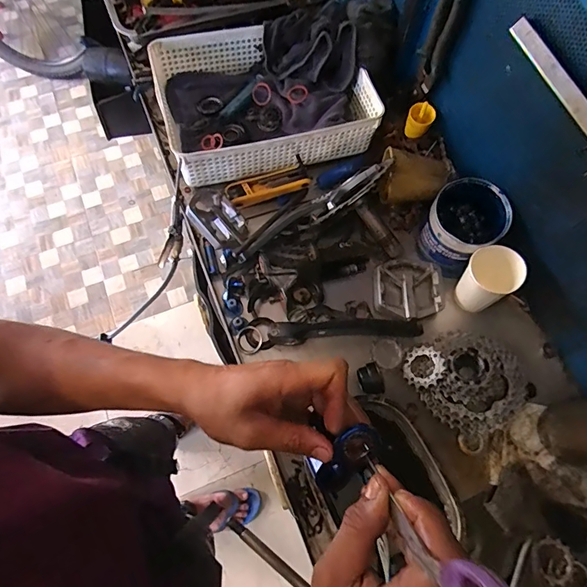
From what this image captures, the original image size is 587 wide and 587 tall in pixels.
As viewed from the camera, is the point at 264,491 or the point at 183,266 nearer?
the point at 264,491

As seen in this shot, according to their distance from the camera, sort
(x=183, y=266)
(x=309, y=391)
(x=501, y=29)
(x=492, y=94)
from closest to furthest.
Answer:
(x=309, y=391)
(x=501, y=29)
(x=492, y=94)
(x=183, y=266)

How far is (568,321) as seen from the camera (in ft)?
1.819

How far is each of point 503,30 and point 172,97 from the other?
19.88 inches

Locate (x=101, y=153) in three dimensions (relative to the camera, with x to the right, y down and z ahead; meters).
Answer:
(-0.783, -0.570, 1.675)

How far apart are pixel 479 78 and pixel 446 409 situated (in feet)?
1.456

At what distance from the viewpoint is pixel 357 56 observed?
644mm

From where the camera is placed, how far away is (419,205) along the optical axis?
2.110ft

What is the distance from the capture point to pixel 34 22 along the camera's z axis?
2010 mm

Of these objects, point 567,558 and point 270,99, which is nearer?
point 567,558

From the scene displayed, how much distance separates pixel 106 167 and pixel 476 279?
1.579m

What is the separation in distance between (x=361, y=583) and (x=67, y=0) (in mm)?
2573

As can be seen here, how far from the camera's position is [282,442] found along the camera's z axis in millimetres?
306

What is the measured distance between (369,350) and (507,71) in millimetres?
390

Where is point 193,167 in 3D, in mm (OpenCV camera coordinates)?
(-146, -183, 597)

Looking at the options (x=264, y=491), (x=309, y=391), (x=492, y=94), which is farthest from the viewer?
(x=264, y=491)

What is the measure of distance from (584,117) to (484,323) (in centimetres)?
29.9

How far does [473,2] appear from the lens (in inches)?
20.18

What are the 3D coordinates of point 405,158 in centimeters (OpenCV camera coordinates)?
(16.4, -19.8, 60.2)

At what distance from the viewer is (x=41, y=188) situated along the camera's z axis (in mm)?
1639

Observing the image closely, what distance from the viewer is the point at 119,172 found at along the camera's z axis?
1.667 meters

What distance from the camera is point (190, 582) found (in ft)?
1.476

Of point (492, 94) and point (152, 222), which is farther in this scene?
point (152, 222)
